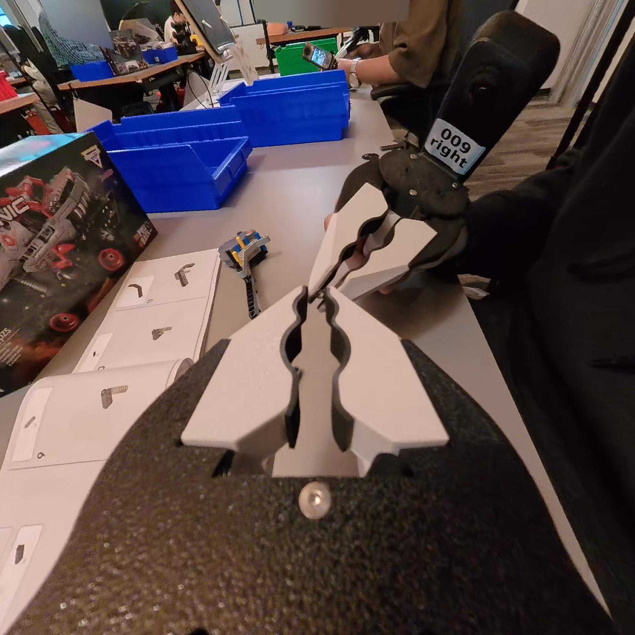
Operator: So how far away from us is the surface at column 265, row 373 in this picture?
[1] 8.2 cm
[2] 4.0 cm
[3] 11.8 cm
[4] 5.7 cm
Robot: [1] 8.2 cm
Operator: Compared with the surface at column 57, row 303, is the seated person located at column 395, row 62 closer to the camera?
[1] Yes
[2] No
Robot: [2] No
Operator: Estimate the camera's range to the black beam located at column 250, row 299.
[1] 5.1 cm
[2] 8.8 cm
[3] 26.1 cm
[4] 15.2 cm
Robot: [3] 26.1 cm
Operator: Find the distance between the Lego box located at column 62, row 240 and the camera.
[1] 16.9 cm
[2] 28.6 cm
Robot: [2] 28.6 cm
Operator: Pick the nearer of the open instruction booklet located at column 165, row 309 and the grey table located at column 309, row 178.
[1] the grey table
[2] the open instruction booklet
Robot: [2] the open instruction booklet
